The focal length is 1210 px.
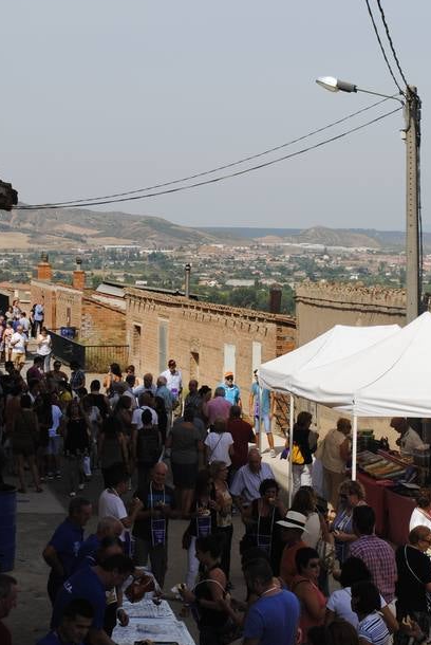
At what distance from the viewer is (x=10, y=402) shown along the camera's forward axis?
61.3ft

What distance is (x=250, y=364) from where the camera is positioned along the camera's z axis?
98.2 ft

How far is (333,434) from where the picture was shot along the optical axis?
16644 mm

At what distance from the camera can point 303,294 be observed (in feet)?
89.6

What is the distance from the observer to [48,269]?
206 feet

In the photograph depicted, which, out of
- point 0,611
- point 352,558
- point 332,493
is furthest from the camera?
point 332,493

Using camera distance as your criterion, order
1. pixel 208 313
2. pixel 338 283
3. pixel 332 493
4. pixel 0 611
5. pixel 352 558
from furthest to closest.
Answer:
pixel 208 313, pixel 338 283, pixel 332 493, pixel 352 558, pixel 0 611

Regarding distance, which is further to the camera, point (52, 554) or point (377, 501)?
point (377, 501)

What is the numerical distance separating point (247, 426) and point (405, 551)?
7525mm

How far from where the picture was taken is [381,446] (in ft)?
62.6

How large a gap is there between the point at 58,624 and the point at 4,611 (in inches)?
13.3

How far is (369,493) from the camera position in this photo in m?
16.0

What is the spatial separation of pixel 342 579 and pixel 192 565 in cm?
248

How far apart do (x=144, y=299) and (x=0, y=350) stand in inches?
216

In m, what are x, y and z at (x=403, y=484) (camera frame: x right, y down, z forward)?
(2.41, 2.08, 15.58)

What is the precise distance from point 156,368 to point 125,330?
9246 millimetres

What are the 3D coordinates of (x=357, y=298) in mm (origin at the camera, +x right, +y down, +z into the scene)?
(2929, -491, 24852)

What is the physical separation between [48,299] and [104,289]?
197 inches

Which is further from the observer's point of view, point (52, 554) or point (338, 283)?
point (338, 283)

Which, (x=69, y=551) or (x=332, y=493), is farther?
(x=332, y=493)

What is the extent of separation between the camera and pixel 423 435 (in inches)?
722

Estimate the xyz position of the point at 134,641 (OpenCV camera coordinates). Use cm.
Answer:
(-57, 224, 858)

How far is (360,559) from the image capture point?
29.9ft
